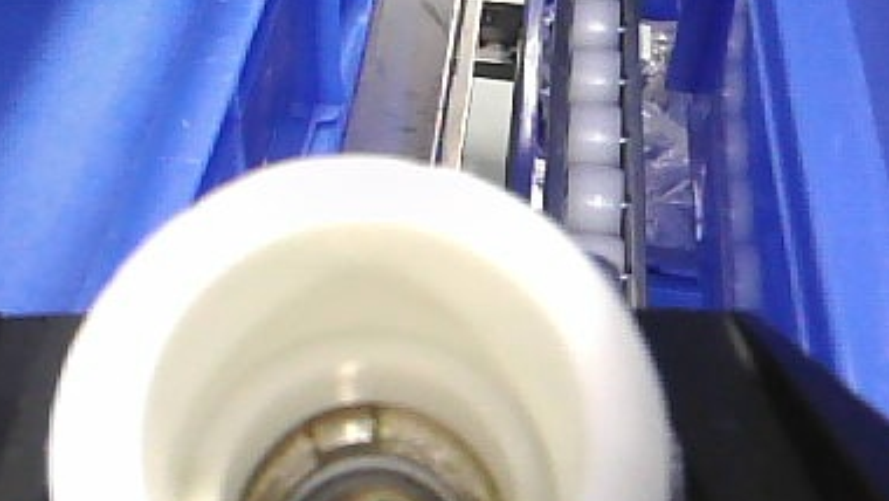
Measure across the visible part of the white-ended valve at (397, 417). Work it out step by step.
Physical size ≈ 4.4 cm
Opposite edges: (54, 417), (665, 417)
Size in pixels = 665 - 54 = 611 px
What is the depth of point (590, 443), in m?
0.08
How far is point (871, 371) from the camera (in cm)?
19.4
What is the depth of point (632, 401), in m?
0.09
